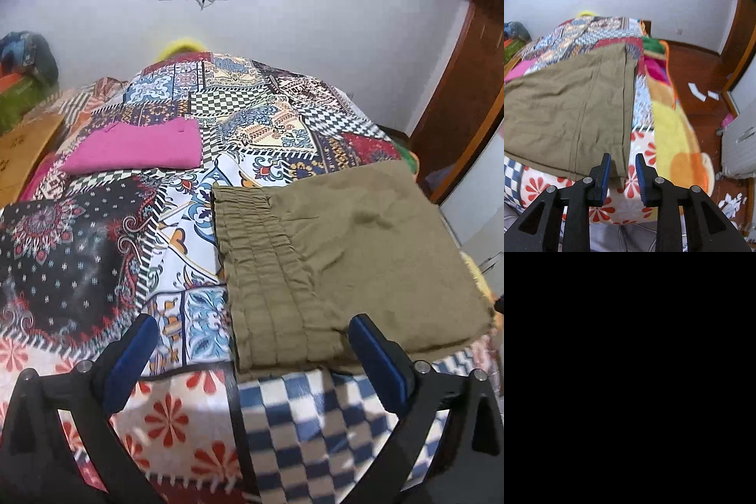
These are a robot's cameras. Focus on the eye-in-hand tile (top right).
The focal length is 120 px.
(1) Which sits closer to the camera, the surface at (636, 86) or the yellow-orange blanket at (674, 124), in this frame?
Solution: The yellow-orange blanket at (674, 124), it seems.
(2) How much distance separates the camera from the surface at (550, 190)?
Solution: Its depth is about 5.7 cm.
(3) Could you estimate how far the surface at (606, 93) is from the camera?
Solution: Its depth is about 20.5 cm.
(4) Is the separation between the surface at (574, 58) and the camera under 10 cm?
Solution: No.
(5) Taking 40 cm as the threshold, is the surface at (624, 82) beyond it from the camera?
Solution: No.
(6) Does the surface at (615, 129) or the surface at (666, 117) sit farther from the camera?
Solution: The surface at (666, 117) is farther.
(7) Report the point-to-point distance between the yellow-orange blanket at (674, 124) and the surface at (606, 93).
Solution: Somewhere around 12.9 cm.
